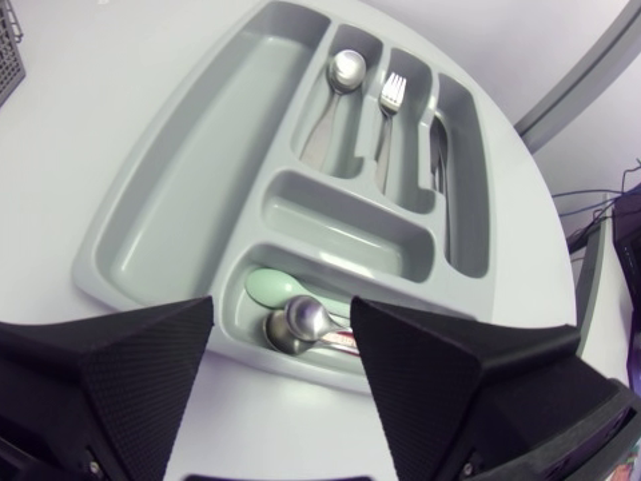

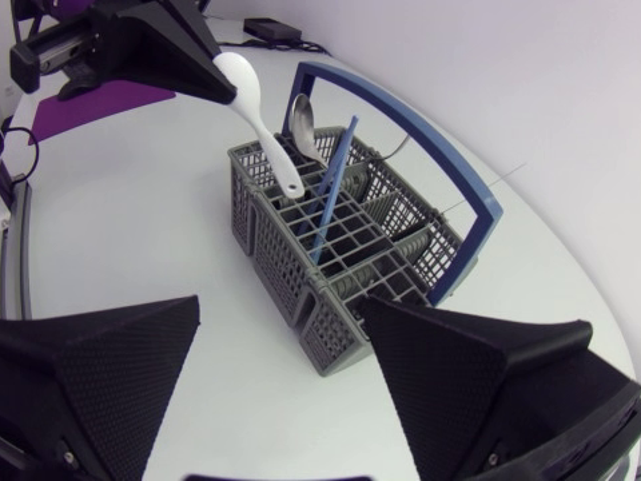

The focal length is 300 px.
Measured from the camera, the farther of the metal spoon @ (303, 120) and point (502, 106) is point (502, 106).
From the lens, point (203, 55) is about 13.2 cm away.
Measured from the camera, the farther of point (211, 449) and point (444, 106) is point (444, 106).
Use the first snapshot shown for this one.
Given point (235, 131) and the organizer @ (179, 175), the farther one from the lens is point (235, 131).
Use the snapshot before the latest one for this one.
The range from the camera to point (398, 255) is 23.0 cm.
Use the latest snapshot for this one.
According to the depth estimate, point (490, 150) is 62.9 cm from the camera.
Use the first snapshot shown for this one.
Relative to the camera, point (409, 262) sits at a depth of 22.5 cm.
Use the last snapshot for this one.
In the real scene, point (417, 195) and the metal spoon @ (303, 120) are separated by 13.4 cm, point to point.
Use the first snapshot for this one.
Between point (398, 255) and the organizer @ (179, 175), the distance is 17.8 cm.
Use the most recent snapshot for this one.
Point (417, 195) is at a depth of 29.4 cm.
